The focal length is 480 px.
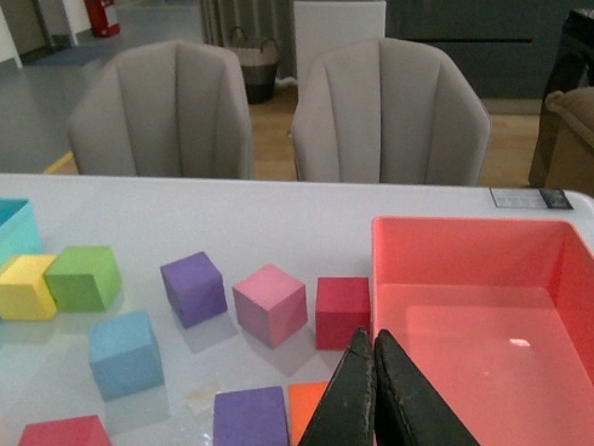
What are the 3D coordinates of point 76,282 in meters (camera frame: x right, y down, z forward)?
(-0.267, 0.074, 0.606)

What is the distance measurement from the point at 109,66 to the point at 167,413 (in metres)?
0.95

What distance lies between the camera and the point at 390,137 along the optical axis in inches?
42.72

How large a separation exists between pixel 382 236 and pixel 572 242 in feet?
0.74

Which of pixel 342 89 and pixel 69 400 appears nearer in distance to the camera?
pixel 69 400

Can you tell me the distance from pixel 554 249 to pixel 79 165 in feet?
3.54

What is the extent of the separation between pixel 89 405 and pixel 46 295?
17.2cm

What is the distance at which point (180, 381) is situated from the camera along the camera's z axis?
52.7cm

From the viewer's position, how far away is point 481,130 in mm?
1000

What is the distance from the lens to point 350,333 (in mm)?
534

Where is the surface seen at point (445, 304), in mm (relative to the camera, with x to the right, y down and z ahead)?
(189, 104, 598)

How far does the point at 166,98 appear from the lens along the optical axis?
3.932ft

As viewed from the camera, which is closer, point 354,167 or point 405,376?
point 405,376

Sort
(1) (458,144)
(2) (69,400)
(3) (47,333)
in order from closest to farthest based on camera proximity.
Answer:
(2) (69,400) < (3) (47,333) < (1) (458,144)

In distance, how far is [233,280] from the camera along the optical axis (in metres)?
0.67

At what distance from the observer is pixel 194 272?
0.59m

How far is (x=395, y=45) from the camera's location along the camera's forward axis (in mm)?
1042

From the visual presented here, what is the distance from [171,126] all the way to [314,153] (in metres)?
0.41

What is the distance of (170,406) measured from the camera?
0.50 m

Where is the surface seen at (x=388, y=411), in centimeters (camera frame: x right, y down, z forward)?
(1.5, 3.1, 7.8)

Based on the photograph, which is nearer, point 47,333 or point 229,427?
point 229,427

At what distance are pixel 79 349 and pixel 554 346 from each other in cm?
55.2

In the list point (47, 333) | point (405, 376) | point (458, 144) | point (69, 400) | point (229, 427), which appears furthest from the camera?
point (458, 144)
